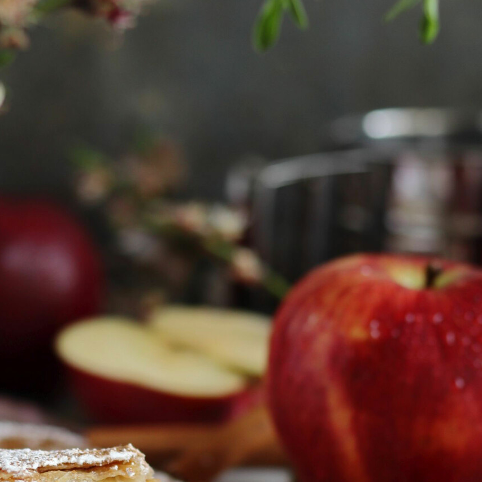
Please estimate the real-world length of the apple half at <145, 375>, taking its longest visible dimension.
66 millimeters
Camera-wise, the green leaf sprig at <285, 3> or the apple half at <145, 375>, which is closer?
The green leaf sprig
